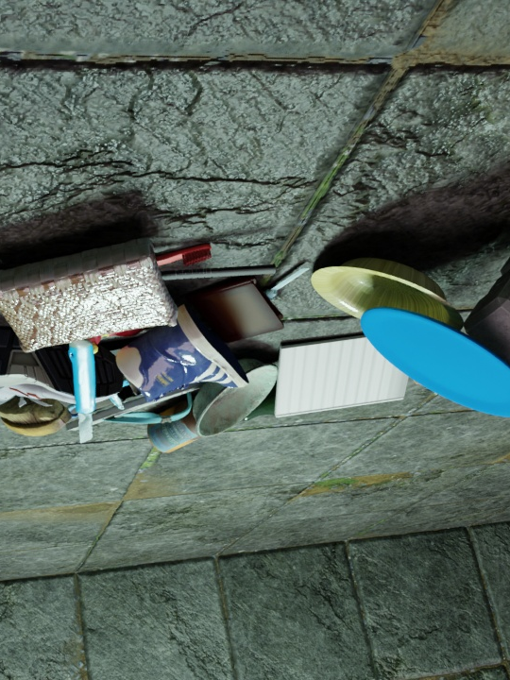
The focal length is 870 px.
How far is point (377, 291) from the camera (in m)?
1.02
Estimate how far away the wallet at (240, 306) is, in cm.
109.3
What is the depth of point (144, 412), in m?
1.32
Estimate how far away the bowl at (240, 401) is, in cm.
131.2
